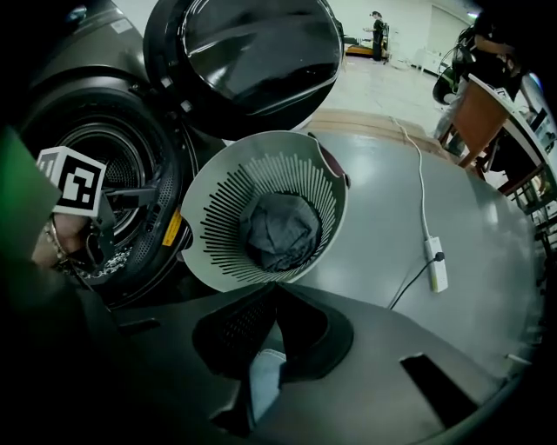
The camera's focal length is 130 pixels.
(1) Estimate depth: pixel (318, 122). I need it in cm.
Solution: 80.3 cm
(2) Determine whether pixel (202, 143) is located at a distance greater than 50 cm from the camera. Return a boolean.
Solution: false
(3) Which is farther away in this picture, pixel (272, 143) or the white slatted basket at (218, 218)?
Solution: the white slatted basket at (218, 218)
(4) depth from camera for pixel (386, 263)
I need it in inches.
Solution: 13.5 in
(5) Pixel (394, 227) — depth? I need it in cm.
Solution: 36.9 cm
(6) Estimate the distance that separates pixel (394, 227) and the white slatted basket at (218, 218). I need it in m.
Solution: 0.586 m
